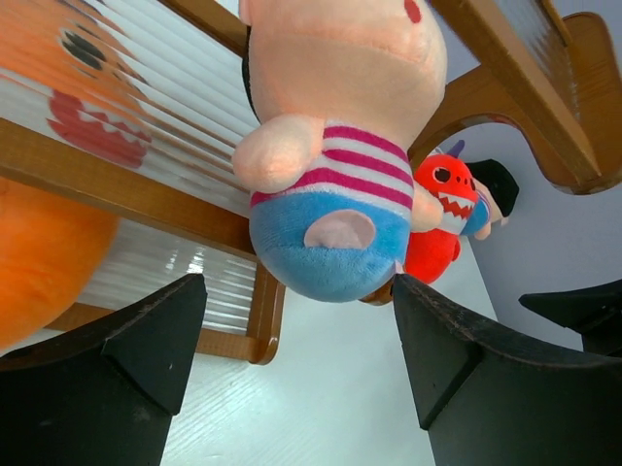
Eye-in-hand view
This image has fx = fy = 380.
The point at (x=557, y=252) closer than the point at (x=28, y=44)?
1: No 2: Yes
1
Report the point-to-point distance between the point at (x=382, y=108) and the point at (x=39, y=142).
1: 5.0 centimetres 2: 8.3 centimetres 3: 13.9 centimetres
3
Find the depth of the point at (x=395, y=387).
1: 83.1 centimetres 2: 144.0 centimetres 3: 47.9 centimetres
3
From the camera, how far is the point at (x=382, y=108)?
1: 36.6 centimetres 2: 16.8 centimetres
2
Which of the point at (x=440, y=132) and the point at (x=39, y=142) is at the greater distance from the camera?
1: the point at (x=440, y=132) 2: the point at (x=39, y=142)
1
